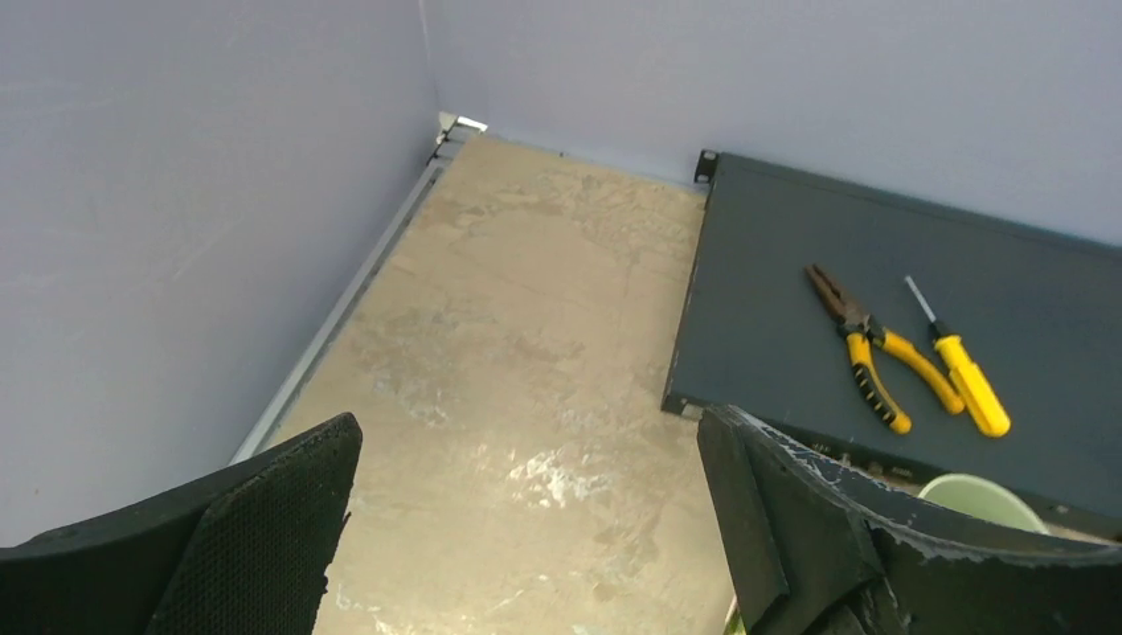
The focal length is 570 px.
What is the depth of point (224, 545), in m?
0.086
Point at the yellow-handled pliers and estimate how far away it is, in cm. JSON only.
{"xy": [859, 327], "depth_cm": 46.3}
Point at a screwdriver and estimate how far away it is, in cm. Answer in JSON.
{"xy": [983, 406], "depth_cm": 42.5}
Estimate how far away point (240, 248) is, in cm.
41.0
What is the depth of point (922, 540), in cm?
6.3
